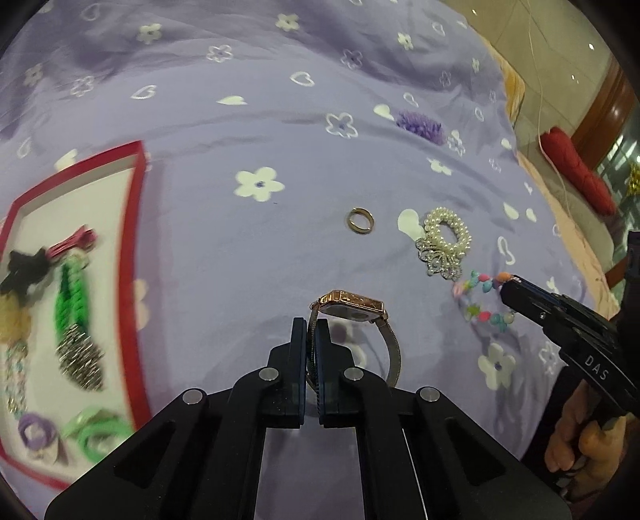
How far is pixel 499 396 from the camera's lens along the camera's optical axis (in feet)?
0.418

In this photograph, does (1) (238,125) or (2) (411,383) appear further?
(1) (238,125)

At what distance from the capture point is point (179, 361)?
0.122m

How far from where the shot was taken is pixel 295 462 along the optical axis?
0.101 m

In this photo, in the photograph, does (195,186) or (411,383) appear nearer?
(411,383)

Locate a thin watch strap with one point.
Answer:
[311, 366]

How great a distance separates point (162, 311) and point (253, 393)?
0.334 ft

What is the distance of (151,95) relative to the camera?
0.226m

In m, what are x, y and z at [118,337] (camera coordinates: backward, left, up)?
(-0.097, 0.100, -0.039)

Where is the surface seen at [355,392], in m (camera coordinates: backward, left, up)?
(-0.071, -0.015, -0.041)

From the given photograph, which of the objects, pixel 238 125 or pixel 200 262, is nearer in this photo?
pixel 200 262

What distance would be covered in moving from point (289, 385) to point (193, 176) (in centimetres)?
19.5

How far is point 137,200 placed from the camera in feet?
0.542

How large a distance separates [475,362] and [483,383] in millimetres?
19

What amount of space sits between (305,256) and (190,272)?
0.081 meters

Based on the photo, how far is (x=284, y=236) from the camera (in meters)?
0.182

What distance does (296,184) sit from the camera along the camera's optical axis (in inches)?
8.29

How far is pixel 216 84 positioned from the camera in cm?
25.8
